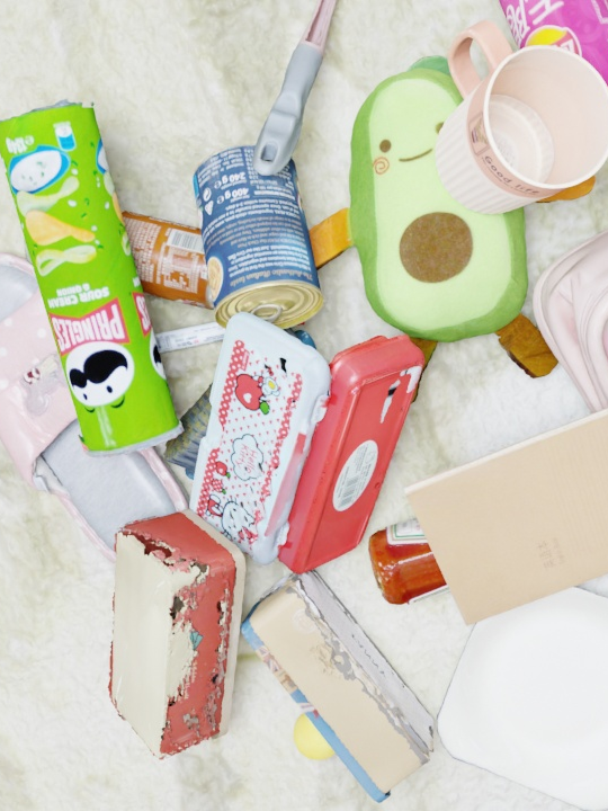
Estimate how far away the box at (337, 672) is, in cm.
78.4
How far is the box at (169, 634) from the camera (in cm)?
75.6
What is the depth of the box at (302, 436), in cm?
73.2
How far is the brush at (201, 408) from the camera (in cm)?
78.3
